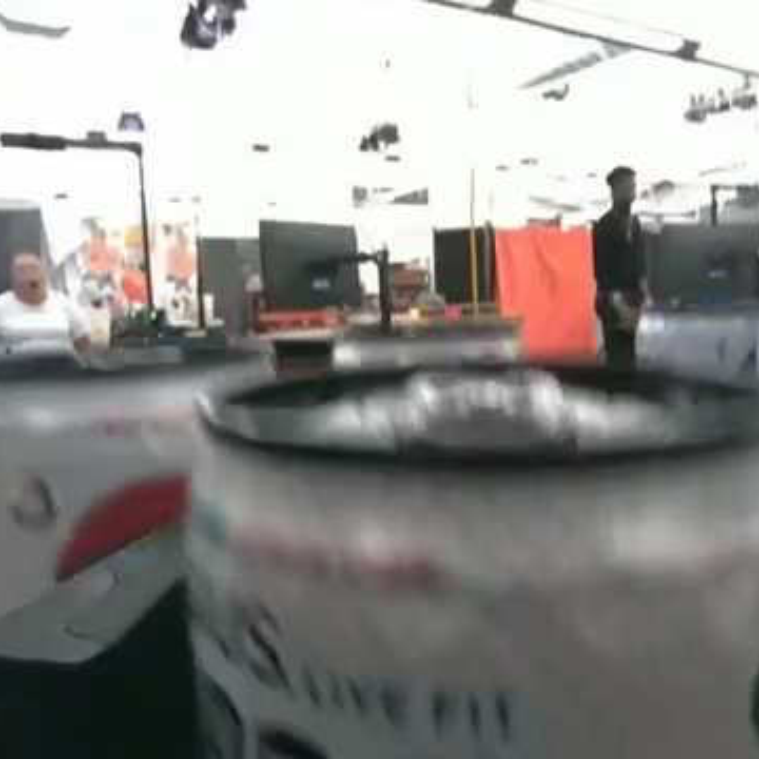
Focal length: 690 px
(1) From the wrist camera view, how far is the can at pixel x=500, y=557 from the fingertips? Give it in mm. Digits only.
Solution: 67
